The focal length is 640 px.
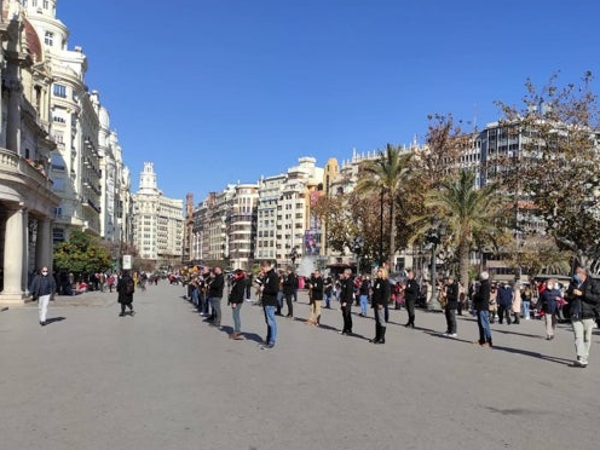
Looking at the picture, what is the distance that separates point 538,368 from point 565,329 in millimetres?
11367

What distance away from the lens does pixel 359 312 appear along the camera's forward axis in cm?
2800

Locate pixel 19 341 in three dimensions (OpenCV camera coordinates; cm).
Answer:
(-610, 254, 1414)

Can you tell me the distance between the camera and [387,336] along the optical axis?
1680 cm

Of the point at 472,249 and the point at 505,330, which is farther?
the point at 472,249

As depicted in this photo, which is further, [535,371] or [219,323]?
[219,323]

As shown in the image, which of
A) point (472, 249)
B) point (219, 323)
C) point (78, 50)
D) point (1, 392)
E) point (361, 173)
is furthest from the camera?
point (78, 50)

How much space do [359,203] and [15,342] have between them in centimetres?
4943

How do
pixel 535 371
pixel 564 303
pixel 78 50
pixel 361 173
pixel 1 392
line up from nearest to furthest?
1. pixel 1 392
2. pixel 535 371
3. pixel 564 303
4. pixel 361 173
5. pixel 78 50

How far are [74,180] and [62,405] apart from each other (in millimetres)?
61467

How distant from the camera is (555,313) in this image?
17.5m

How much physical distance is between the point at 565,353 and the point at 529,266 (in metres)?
54.7

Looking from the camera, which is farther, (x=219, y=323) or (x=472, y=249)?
(x=472, y=249)

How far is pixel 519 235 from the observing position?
76.3 m

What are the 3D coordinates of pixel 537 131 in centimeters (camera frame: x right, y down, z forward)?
(999, -394, 2667)

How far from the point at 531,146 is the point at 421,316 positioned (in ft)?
27.5

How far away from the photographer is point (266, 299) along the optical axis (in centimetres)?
1388

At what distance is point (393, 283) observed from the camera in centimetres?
3529

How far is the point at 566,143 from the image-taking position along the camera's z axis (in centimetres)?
2572

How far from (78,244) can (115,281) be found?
14.7 meters

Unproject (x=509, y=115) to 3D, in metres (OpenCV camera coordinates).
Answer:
(9.06, -4.73, 27.45)

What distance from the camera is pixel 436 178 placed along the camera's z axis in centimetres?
4007

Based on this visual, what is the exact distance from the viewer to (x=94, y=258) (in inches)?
1928
